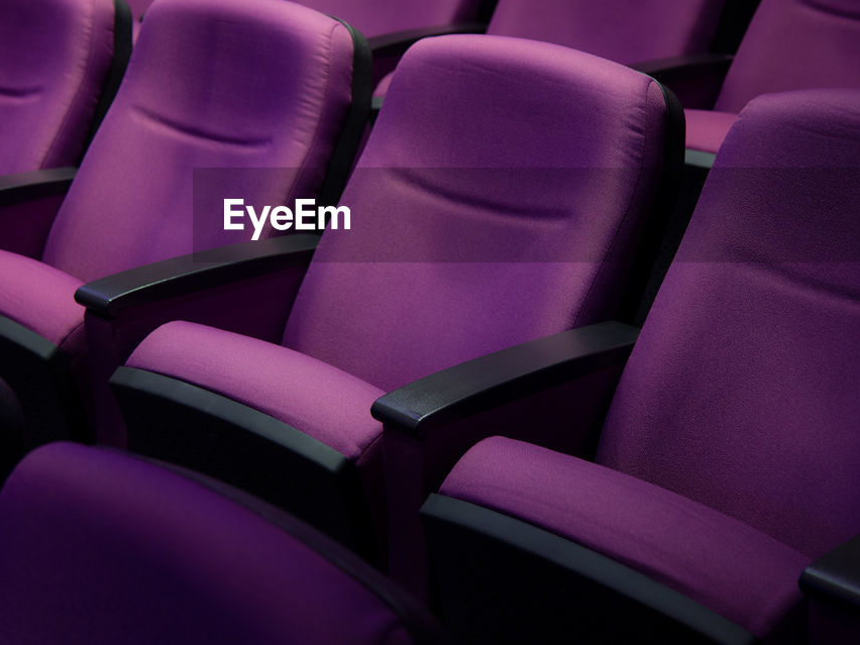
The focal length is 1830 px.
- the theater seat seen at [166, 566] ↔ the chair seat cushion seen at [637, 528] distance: 66.5 centimeters
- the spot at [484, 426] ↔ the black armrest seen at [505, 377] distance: 6.9 centimeters
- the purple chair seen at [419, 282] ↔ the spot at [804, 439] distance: 64.9 centimeters
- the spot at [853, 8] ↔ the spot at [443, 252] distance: 109.8 centimeters
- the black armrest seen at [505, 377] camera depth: 234.9 centimeters
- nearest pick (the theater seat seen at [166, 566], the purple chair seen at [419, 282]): The theater seat
